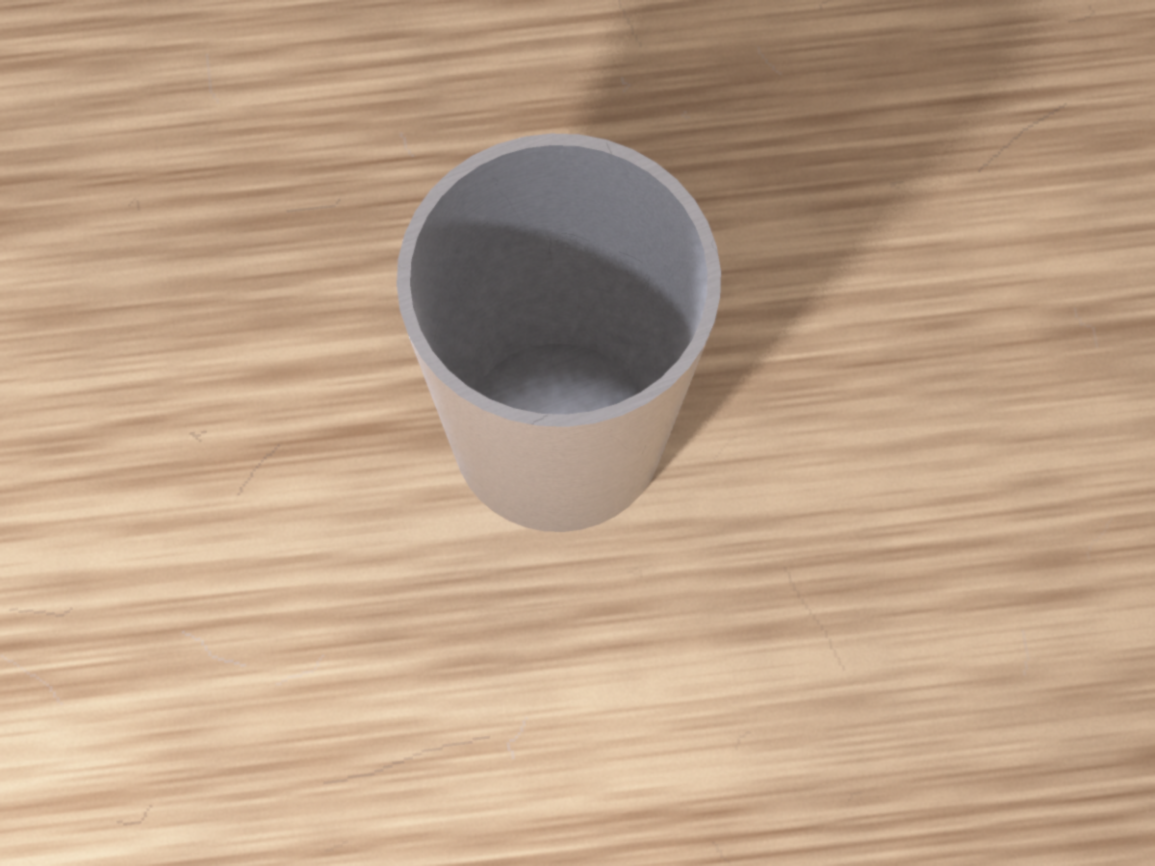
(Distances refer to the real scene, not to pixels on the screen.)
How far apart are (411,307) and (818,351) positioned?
13.5 cm

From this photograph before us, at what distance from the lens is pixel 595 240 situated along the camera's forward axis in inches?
41.46

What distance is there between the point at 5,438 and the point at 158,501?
4.1 cm

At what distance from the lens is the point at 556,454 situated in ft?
3.332

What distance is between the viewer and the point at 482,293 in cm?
106.3

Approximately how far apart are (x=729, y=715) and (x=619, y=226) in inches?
4.69

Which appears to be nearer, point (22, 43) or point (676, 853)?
point (676, 853)

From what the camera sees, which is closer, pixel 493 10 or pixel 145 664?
pixel 145 664

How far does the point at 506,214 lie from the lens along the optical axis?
104.1 centimetres

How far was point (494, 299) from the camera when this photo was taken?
1.069 m

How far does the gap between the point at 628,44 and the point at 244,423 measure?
0.140m

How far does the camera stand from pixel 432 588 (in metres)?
1.074

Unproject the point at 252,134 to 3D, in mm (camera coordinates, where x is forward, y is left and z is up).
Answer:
(1122, 81, 75)

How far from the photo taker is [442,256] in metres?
1.033

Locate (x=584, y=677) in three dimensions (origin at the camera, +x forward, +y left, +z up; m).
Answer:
(1.065, -0.002, -0.058)

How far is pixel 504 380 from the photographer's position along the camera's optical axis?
1.091 meters
